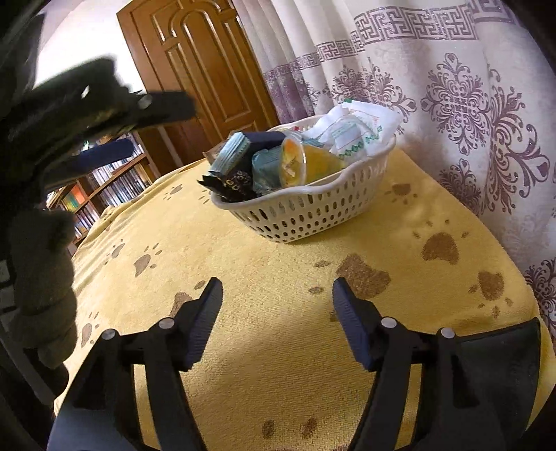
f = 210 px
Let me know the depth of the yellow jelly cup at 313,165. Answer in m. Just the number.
0.141
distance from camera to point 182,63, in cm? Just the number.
98.4
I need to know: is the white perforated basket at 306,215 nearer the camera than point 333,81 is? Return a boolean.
true
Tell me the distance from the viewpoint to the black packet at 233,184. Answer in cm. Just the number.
14.9
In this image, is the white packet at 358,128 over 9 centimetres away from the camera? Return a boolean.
true
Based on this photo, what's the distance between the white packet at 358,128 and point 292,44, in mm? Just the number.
638
